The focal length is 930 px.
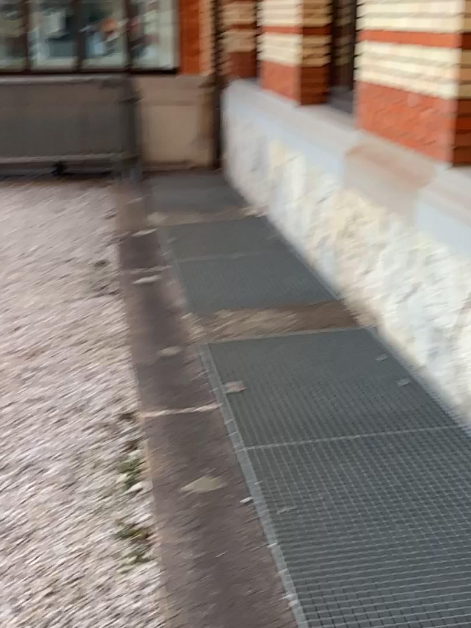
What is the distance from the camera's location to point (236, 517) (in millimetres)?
3119

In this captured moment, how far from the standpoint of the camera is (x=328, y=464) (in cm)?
344

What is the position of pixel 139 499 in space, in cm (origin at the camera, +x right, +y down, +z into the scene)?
(-34, 66, 328)

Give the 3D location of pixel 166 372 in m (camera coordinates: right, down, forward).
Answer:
(-0.33, 0.28, 4.42)

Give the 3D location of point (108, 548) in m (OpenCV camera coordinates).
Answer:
(-0.41, 0.76, 2.99)

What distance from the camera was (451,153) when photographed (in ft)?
14.6

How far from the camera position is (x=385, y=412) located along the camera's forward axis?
3860 millimetres

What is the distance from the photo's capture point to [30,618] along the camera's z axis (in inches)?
104

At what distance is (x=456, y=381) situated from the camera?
408cm

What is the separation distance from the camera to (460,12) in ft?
14.2

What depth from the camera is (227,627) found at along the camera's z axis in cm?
257

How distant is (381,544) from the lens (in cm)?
293
